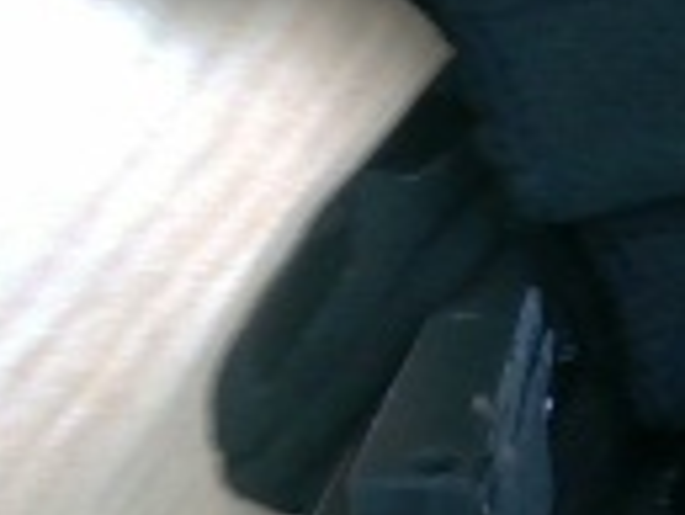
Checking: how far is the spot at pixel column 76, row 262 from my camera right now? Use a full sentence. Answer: The distance from the camera to the spot at pixel column 76, row 262 is 12.1 centimetres.
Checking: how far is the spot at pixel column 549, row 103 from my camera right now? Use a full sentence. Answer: The distance from the camera to the spot at pixel column 549, row 103 is 10.1 centimetres.
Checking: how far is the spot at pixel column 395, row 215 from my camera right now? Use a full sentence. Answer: The distance from the camera to the spot at pixel column 395, row 215 is 11.4 centimetres.
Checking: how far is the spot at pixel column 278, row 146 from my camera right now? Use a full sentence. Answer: The distance from the camera to the spot at pixel column 278, row 146 is 12.4 centimetres.
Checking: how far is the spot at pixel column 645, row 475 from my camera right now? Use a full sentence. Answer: The distance from the camera to the spot at pixel column 645, row 475 is 10.9 centimetres.
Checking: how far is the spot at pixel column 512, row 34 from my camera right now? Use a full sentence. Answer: The distance from the camera to the spot at pixel column 512, row 34 is 11.1 centimetres.
